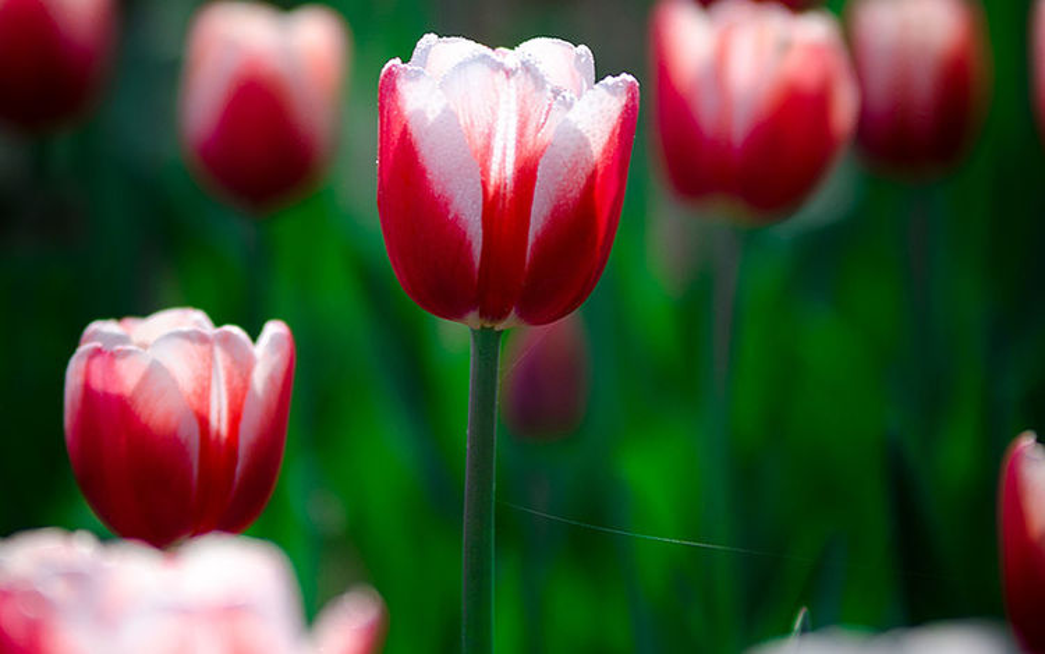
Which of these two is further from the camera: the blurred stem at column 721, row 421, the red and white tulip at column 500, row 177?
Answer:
The blurred stem is the farther one.
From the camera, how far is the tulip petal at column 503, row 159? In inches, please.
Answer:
Close to 18.2 inches.
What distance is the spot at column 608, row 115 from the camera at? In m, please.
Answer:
Roughly 0.452 metres.
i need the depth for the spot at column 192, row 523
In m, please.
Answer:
About 0.482 metres.
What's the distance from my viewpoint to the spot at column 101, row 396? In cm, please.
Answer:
Estimated at 47.8 centimetres.
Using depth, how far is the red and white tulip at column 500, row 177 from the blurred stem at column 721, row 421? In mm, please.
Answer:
approx 154 millimetres
